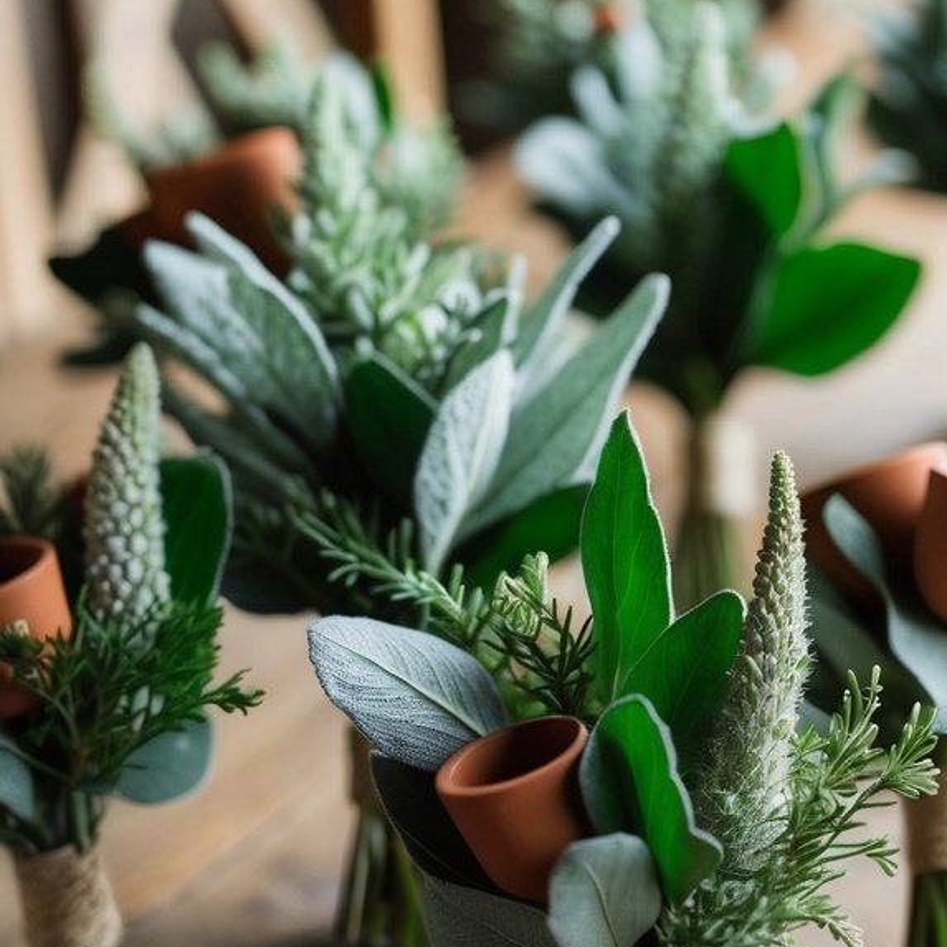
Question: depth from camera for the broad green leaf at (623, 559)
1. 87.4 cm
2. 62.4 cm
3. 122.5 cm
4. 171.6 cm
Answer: 2.

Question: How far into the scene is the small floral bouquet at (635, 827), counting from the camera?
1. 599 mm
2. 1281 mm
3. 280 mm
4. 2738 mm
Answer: 1.

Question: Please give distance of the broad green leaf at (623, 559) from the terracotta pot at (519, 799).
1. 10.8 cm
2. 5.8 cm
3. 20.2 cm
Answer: 2.

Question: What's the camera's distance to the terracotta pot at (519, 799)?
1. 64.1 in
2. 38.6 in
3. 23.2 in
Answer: 3.

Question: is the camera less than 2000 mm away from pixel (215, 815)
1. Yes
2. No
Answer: 1.

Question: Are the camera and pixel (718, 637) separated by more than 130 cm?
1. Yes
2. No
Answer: 2.

